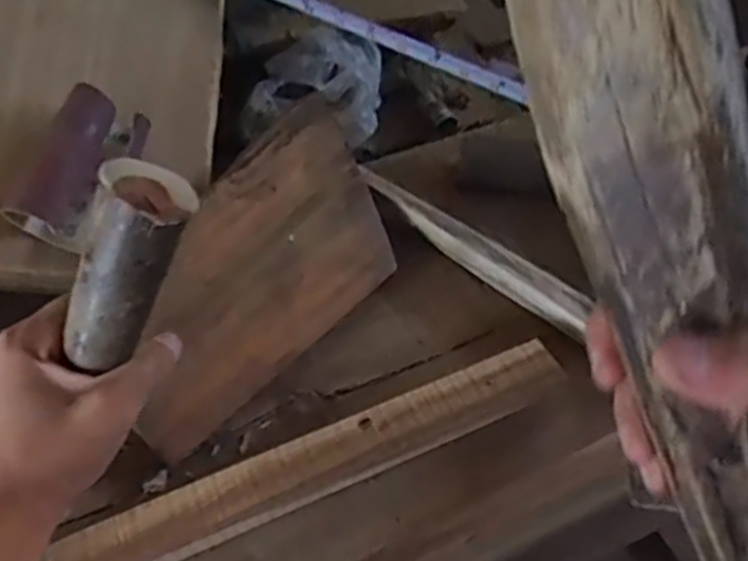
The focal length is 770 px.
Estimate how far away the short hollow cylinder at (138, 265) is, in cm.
30.2
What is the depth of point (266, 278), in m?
0.508
